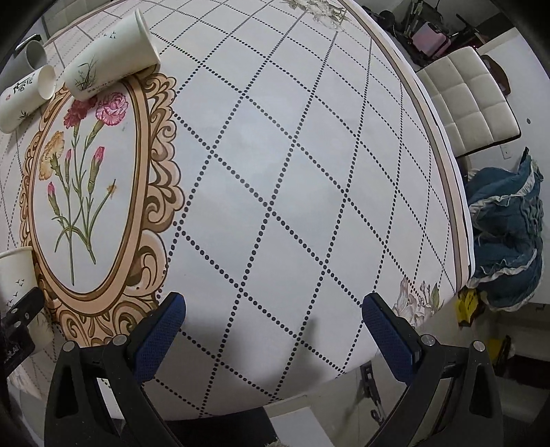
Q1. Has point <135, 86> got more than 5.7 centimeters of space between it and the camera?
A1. yes

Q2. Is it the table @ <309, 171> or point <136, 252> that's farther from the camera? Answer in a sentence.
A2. Between the table @ <309, 171> and point <136, 252>, the one lying at greater depth is the table @ <309, 171>.

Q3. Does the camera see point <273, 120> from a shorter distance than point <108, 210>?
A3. no

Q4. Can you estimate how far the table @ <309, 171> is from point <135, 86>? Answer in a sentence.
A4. The estimated distance from the table @ <309, 171> to point <135, 86> is 19.2 centimeters.

